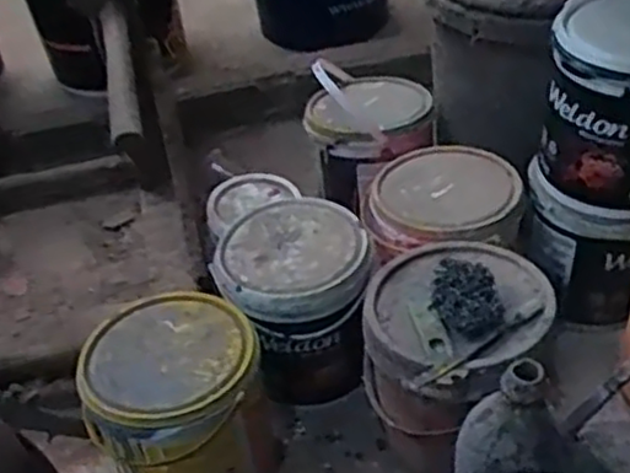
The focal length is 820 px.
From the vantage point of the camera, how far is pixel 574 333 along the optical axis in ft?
3.582

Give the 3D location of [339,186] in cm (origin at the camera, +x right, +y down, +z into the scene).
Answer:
(3.6, -7.3, 121.0)

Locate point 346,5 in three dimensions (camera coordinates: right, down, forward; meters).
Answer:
(0.065, -0.470, 1.705)

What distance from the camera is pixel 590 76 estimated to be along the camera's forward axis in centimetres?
84.9

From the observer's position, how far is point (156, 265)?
1.169 meters

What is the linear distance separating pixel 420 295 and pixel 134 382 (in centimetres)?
30.0

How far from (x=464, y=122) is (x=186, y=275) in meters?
0.457

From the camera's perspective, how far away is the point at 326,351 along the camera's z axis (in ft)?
3.124

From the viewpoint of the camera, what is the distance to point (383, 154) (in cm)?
112.3

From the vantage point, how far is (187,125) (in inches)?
60.59

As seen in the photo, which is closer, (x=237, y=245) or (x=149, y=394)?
(x=149, y=394)

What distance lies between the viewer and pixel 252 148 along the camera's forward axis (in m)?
1.567

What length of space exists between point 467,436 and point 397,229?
1.117ft

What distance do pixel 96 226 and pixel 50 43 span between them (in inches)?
19.45

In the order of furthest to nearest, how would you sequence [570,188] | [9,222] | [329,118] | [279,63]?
1. [279,63]
2. [9,222]
3. [329,118]
4. [570,188]

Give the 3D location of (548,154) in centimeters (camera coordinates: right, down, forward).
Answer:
(27.1, -9.5, 96.0)

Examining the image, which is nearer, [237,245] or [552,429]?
[552,429]

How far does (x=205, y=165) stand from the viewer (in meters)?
1.330

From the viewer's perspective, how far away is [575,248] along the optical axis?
1.034 m

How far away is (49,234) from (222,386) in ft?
2.282

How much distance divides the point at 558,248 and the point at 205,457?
0.498 metres

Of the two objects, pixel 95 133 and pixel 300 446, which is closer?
pixel 300 446

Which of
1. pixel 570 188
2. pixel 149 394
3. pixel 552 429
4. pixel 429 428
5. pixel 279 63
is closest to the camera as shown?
pixel 552 429
